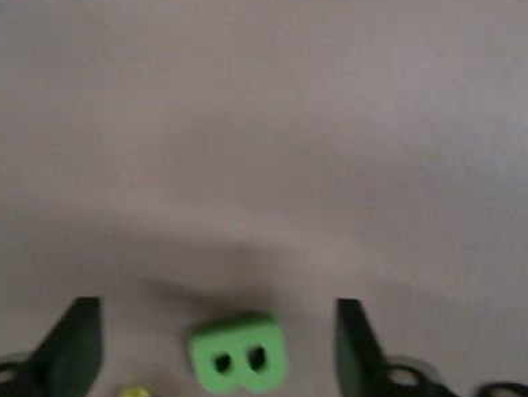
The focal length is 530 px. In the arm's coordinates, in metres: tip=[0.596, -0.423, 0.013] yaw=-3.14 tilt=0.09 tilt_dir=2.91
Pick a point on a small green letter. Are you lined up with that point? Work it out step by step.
Small green letter: at (238, 351)
Spot straight below the gripper: (215, 312)
Error right in the picture ~ 0.007 m
Error up in the picture ~ -0.010 m
Picture right, in the arm's axes = (cos(yaw), sin(yaw)) = (cos(-3.14), sin(-3.14)) = (-1.000, -0.002)
Picture up, in the arm's axes = (-sin(yaw), cos(yaw)) = (0.002, -1.000)
Move = error right * picture right + error up * picture up = 0.007 * (-1.000, -0.002) + (-0.010) * (0.002, -1.000) = (-0.007, 0.010) m
Goal = tip + move = (0.596, -0.423) + (-0.007, 0.010) = (0.589, -0.413) m
Distance to move = sqrt((-0.007)**2 + 0.010**2) = 0.012 m
Lined up (within 0.02 m)? 0.012 < 0.02, so yes
